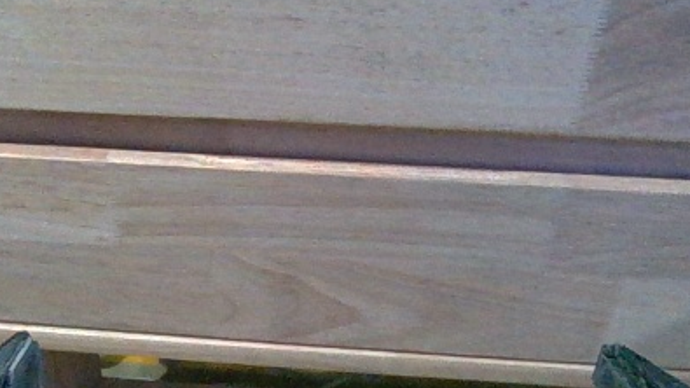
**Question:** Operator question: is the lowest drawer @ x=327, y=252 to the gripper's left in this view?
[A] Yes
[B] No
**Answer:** [B] No

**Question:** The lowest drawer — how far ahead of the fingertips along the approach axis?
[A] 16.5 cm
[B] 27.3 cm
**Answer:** [B] 27.3 cm

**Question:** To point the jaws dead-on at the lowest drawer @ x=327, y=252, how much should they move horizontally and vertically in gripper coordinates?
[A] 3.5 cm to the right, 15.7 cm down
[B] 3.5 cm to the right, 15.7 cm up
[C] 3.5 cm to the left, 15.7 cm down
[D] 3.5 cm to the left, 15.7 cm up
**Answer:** [A] 3.5 cm to the right, 15.7 cm down

